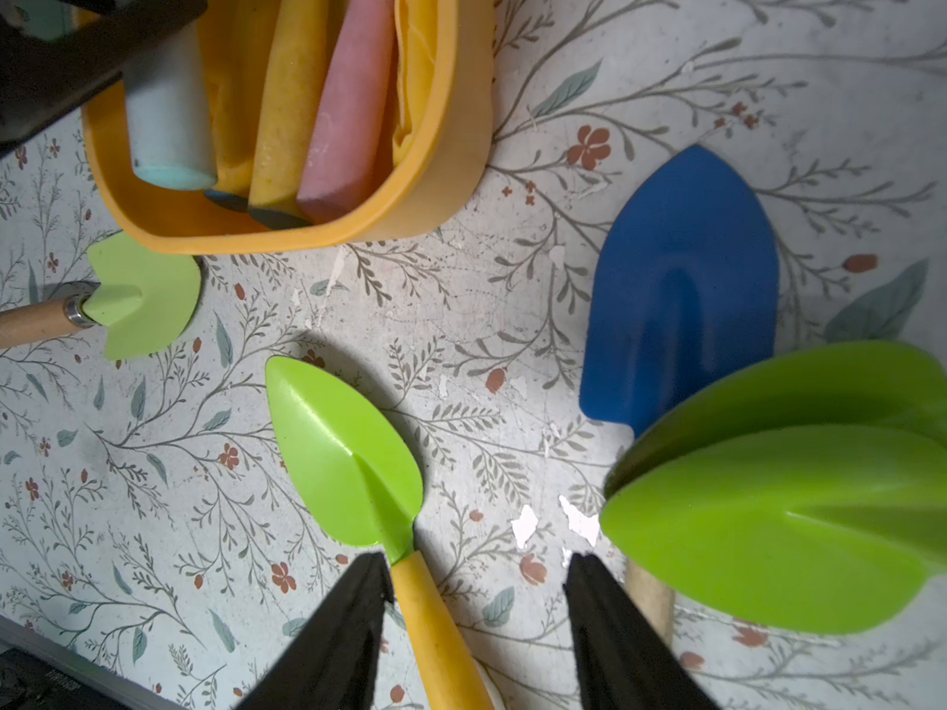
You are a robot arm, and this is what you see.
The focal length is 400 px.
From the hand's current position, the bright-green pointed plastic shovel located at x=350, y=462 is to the left.
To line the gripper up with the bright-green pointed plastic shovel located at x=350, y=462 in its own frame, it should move 6.9cm to the left and 5.4cm down.
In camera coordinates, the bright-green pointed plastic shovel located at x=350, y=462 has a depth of 20.7cm.
